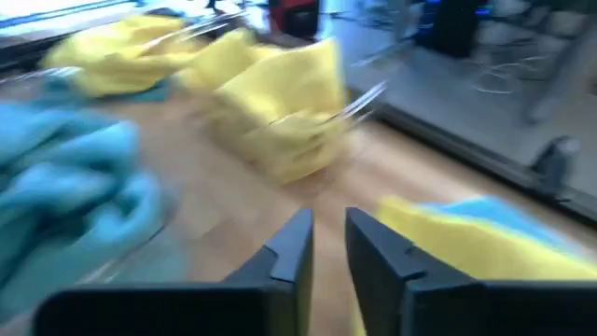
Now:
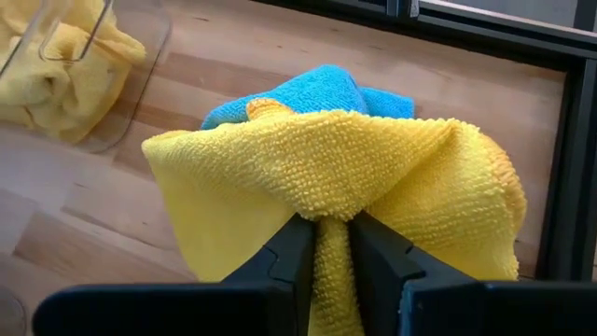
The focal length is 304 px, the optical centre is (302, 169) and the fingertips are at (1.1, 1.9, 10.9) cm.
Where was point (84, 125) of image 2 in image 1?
[306, 170]
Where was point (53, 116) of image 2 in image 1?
[294, 158]
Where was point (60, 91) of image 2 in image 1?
[311, 146]
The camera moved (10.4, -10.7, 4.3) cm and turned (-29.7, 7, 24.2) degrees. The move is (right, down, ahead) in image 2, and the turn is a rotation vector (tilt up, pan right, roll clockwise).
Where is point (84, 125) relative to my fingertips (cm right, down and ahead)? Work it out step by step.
In image 1: (306, 170)
Lens distortion: small
Corrected for the turn = (306, 170) rotated by (29.7, -7, -24.2) degrees = (230, 8)
Shift in x = 230 - 84 = 146 px
Pixels from centre = 230 - 302 = -72 px
Depth = (focal length × move right - pixels from centre × move ahead) / shift = (304 × 10.4 - (-72) × 4.3) / 146 = (3161.6 - (-309.6)) / 146 = 3471.2 / 146 = 23.8 cm
Right of the camera ≈ -17.4 cm
Down from the camera ≈ -3.5 cm
From the fingertips = (right, down, depth) - fingertips = (-17.4, -3.5, 23.8) - (1.1, 1.9, 10.9) = (-18.5, -5.4, 12.9) cm
Would the fingertips close on that exact spot? no
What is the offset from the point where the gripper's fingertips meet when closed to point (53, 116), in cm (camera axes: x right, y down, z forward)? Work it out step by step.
In image 1: (294, 158)
Lens distortion: small
Corrected for the turn = (294, 158) rotated by (29.7, -7, -24.2) degrees = (210, -1)
Shift in x = 210 - 53 = 157 px
Pixels from centre = 210 - 302 = -92 px
Depth = (focal length × move right - pixels from centre × move ahead) / shift = (304 × 10.4 - (-92) × 4.3) / 157 = (3161.6 - (-395.6)) / 157 = 3557.2 / 157 = 22.7 cm
Right of the camera ≈ -18.9 cm
Down from the camera ≈ -4.0 cm
From the fingertips = (right, down, depth) - fingertips = (-18.9, -4.0, 22.7) - (1.1, 1.9, 10.9) = (-20.0, -5.9, 11.8) cm
Would the fingertips close on that exact spot? no
